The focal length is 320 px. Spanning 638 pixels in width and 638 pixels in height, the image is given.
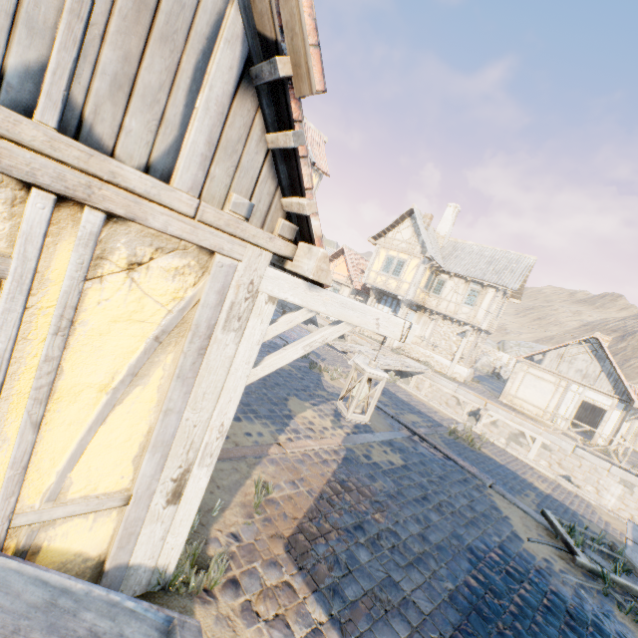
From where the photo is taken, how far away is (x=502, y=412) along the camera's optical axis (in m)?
17.9

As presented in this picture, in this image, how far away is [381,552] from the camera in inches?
162

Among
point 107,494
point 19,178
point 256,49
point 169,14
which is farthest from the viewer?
point 107,494

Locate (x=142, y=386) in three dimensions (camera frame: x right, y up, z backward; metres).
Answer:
(-1.14, -0.43, -2.05)

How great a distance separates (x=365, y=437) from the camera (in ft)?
24.0

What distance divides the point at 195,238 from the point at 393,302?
78.6 feet

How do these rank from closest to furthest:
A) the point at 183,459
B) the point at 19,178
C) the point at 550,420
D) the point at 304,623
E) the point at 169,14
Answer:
the point at 19,178
the point at 169,14
the point at 183,459
the point at 304,623
the point at 550,420

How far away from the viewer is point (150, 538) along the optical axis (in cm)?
251

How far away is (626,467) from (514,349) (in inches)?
1011

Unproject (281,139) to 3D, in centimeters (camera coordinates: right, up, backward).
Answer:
(-22, 108, -191)

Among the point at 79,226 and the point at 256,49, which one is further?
the point at 256,49

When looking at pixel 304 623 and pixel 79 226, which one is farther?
pixel 304 623

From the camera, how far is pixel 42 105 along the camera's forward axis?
1356mm

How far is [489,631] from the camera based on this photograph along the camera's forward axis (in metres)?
3.62

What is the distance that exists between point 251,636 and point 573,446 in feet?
63.1

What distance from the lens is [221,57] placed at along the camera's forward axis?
1.70 m

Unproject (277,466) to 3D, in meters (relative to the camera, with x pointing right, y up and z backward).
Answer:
(-0.65, -2.32, -5.03)

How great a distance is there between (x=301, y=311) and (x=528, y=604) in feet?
16.9

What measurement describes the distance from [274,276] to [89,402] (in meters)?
1.39

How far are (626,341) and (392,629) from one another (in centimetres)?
8794

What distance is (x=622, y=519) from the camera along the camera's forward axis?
8.70 metres

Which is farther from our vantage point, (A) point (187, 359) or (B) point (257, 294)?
(B) point (257, 294)

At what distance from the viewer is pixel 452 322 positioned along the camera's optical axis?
934 inches
